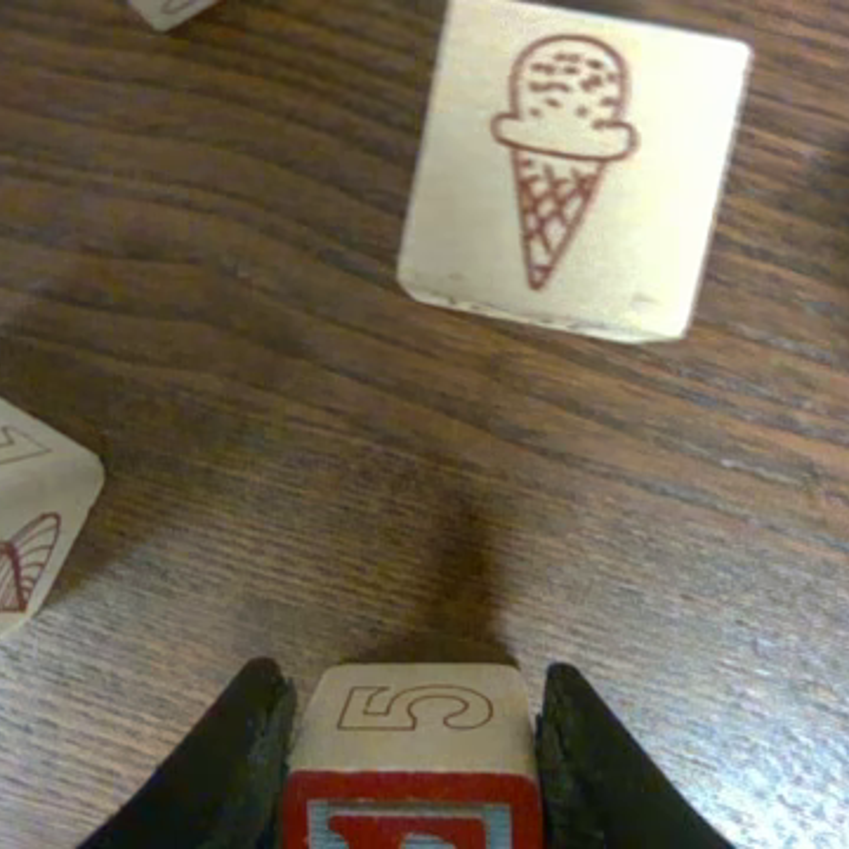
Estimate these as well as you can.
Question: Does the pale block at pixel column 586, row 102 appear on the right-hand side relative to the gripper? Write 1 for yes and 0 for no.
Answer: 1

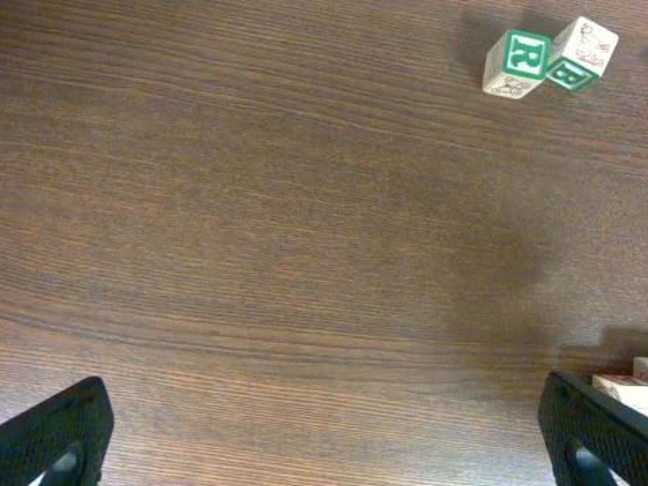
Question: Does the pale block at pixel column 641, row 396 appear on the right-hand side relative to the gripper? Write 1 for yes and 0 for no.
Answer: 1

